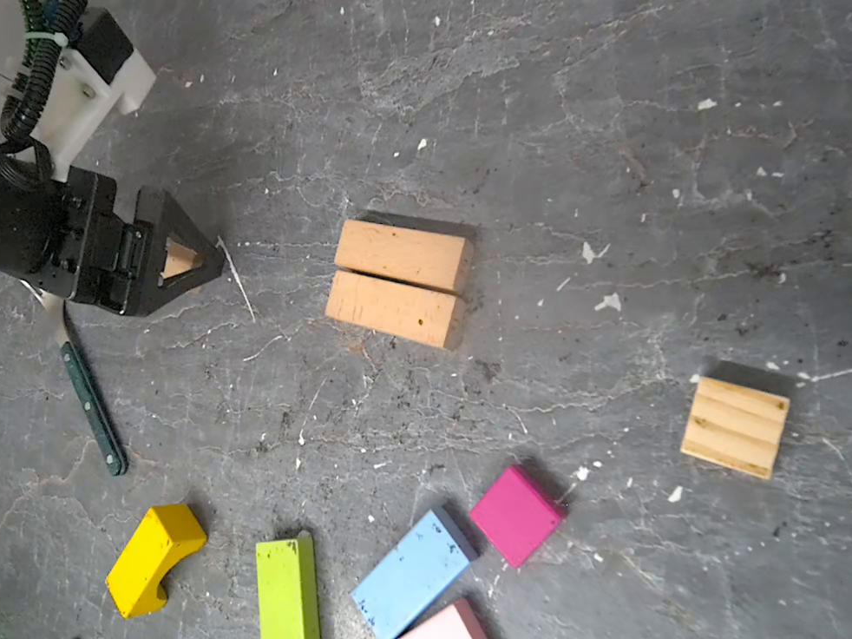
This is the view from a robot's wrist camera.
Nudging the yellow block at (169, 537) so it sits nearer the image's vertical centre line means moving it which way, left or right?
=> Right
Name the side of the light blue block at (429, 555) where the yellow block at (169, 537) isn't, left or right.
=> Right
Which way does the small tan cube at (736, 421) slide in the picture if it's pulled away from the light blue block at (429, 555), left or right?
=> Right
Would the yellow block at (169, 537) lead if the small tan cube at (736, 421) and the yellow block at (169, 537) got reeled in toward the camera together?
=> No
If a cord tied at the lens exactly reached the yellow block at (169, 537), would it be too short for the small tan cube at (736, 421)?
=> No
